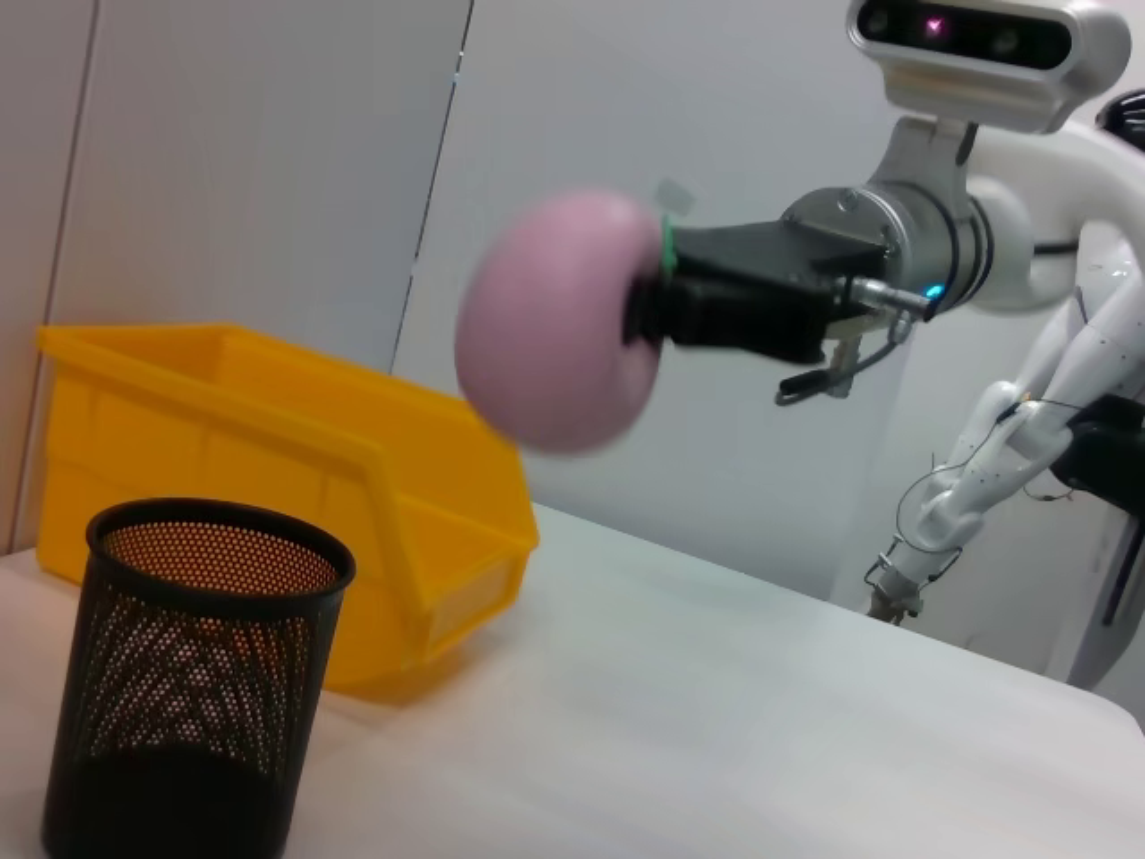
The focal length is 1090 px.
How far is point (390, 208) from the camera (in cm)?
84.8
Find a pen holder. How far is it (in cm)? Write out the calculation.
Position in the image: (194, 680)
Opposite edges: (67, 668), (316, 707)
Apparent size = √((316 - 67)² + (707 - 668)²) = 252 px
True size ≈ 7.7 cm
Distance from the camera = focal length · true size / apparent size = 1090 · 7.7 / 252 = 33.3 cm
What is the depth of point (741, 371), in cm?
85.5
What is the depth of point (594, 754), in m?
0.502
